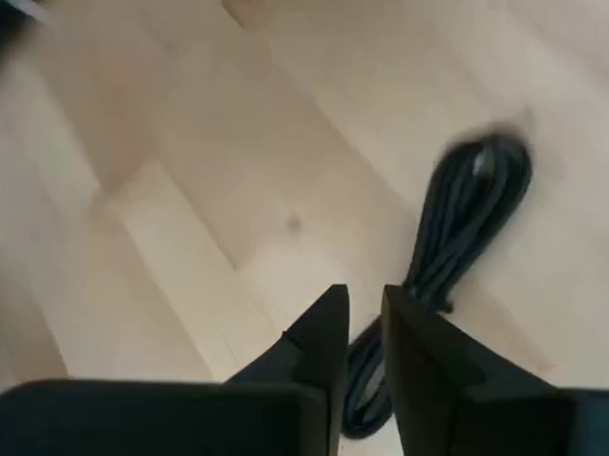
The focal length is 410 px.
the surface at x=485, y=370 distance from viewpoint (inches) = 2.4
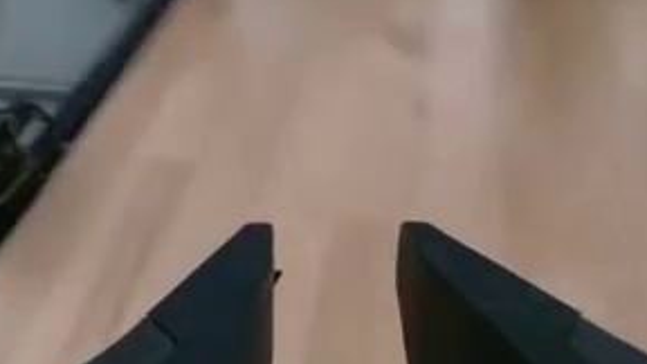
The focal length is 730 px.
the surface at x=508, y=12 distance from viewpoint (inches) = 24.4
